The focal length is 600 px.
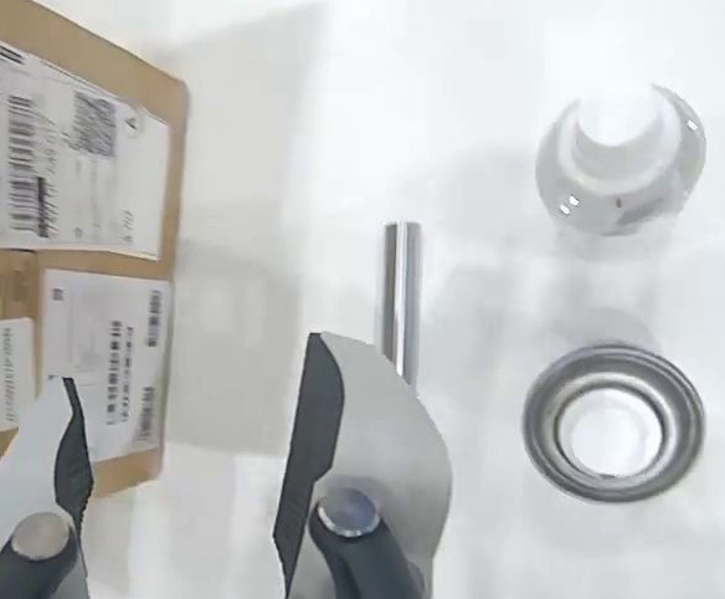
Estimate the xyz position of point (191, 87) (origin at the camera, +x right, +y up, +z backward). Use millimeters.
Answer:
(-98, 121, -343)

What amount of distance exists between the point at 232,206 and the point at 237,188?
11 millimetres

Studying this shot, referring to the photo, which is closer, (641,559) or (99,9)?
(641,559)

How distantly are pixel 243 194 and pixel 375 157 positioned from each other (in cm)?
7.6

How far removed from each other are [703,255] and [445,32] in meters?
0.14

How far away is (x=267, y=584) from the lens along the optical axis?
323mm

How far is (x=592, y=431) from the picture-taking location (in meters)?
0.18

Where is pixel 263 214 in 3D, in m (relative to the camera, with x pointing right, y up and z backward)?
(-0.054, 0.044, -0.325)

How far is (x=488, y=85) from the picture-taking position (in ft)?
0.93

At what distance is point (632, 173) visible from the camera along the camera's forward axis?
15.5 centimetres

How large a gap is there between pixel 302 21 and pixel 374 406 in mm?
268

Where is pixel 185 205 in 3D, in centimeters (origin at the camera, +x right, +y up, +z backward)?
(-10.3, 5.3, -34.4)

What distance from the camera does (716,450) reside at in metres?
0.25

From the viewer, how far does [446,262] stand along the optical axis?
29.0 centimetres

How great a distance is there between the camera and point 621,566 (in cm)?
26.2

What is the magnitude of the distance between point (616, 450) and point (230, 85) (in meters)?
0.26

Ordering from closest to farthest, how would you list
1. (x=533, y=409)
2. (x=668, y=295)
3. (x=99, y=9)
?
(x=533, y=409) → (x=668, y=295) → (x=99, y=9)

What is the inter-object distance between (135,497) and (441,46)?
0.31 m

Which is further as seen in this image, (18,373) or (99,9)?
(99,9)

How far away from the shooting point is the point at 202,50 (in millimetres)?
340

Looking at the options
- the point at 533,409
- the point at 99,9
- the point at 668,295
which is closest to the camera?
the point at 533,409

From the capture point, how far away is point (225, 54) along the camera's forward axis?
334 millimetres

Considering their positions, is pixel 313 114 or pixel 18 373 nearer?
pixel 18 373
